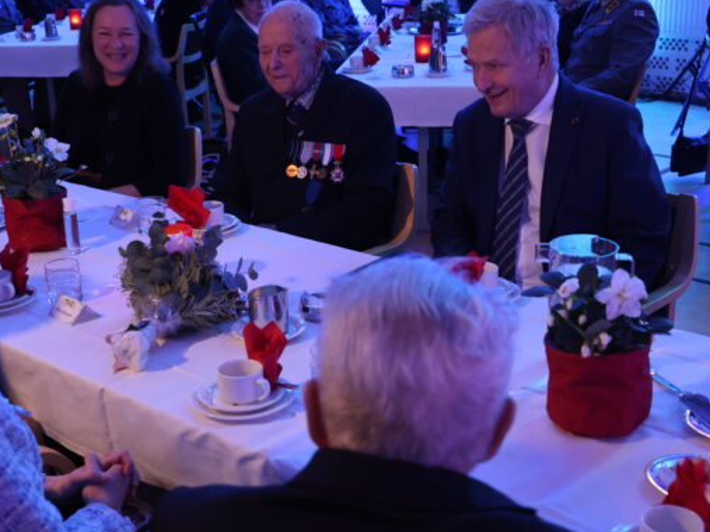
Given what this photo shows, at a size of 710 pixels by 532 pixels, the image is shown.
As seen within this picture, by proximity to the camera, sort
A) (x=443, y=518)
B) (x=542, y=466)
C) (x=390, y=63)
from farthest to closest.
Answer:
(x=390, y=63)
(x=542, y=466)
(x=443, y=518)

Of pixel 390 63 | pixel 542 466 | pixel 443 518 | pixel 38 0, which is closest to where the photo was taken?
pixel 443 518

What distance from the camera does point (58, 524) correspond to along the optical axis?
4.82 feet

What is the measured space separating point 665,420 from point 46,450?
47.1 inches

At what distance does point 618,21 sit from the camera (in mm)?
5637

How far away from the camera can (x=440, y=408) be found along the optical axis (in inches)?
41.3

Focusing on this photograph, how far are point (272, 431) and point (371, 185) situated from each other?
1.72 meters

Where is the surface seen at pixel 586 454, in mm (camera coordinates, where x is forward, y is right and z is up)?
(1639, 383, -312)

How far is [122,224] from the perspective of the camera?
306 cm

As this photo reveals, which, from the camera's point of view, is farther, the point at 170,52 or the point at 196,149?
the point at 170,52

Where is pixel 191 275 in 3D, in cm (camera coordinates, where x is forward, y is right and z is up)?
(214, -35, -2)

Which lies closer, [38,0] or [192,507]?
[192,507]

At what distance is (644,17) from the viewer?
5597 mm

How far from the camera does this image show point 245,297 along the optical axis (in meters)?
2.33

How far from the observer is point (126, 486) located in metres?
1.85

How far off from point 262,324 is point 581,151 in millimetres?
1161

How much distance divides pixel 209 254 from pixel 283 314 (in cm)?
21

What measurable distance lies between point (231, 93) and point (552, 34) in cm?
309

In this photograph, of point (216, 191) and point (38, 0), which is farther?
point (38, 0)

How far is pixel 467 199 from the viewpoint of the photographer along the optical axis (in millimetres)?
3064

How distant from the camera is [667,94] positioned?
9.25 meters

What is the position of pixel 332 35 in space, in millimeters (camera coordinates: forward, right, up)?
(8121, -179, 1841)

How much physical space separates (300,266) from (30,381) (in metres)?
0.78
